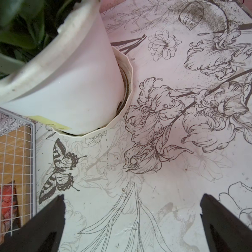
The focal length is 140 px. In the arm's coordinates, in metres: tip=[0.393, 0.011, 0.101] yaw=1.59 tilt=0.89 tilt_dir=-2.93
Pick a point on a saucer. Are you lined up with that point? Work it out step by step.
Saucer: pixel (128, 72)
Where the gripper would land if lowered vertically: (150, 197)
Gap right in the image ≈ -0.029 m
Gap up in the image ≈ 0.178 m
Image right, in the arm's axes = (cos(yaw), sin(yaw)) = (cos(1.59), sin(1.59)) = (-0.019, 1.000)
Image up, in the arm's axes = (-sin(yaw), cos(yaw)) = (-1.000, -0.019)
Move = gap right × image right + gap up × image up = -0.029 × (-0.019, 1.000) + 0.178 × (-1.000, -0.019) = (-0.177, -0.032) m
Target = tip + move = (0.393, 0.011) + (-0.177, -0.032) = (0.216, -0.021) m
Distance to move = √((-0.177)² + (-0.032)²) = 0.180 m
Lined up (within 0.02 m)? 0.180 ≥ 0.02, so no
